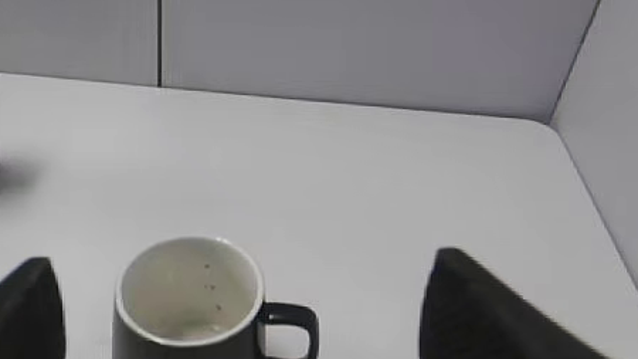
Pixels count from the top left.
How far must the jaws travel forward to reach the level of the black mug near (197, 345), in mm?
170
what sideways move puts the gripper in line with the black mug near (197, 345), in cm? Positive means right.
-2.1
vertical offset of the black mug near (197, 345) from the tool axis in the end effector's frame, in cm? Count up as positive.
-14.7
